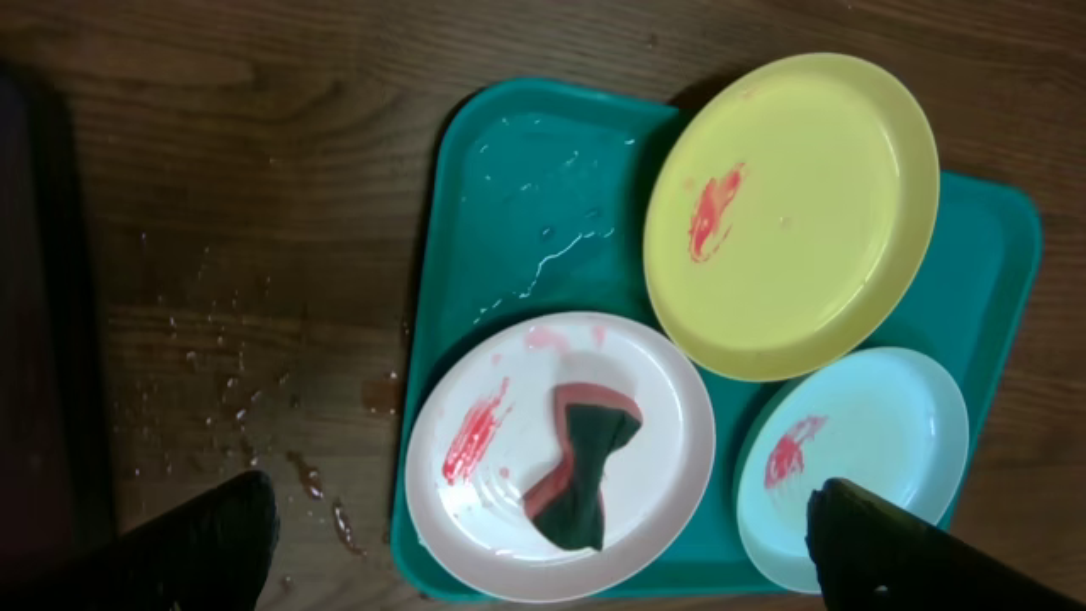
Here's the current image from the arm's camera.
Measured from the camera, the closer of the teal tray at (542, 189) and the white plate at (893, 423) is the teal tray.
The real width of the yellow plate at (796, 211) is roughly 183 mm.
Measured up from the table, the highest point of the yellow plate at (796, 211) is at 39 mm.
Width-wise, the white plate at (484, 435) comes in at 185 mm.
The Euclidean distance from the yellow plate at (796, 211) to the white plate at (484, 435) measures 228 mm.
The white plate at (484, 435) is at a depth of 323 mm.
